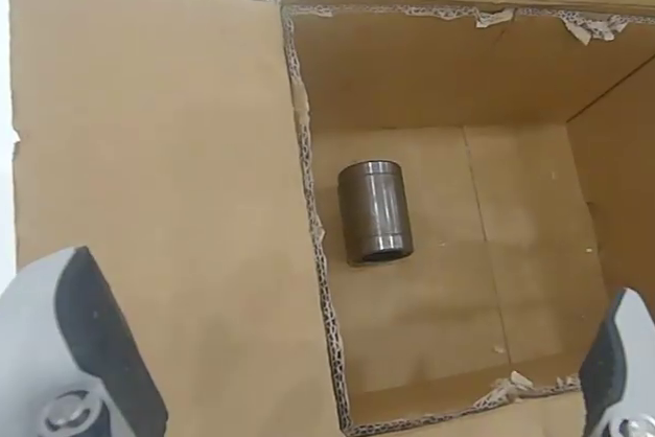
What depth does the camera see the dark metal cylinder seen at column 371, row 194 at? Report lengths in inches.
15 in.
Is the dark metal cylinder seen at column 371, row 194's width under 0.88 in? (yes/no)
No.
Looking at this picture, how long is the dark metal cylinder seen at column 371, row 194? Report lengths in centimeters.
8 cm.
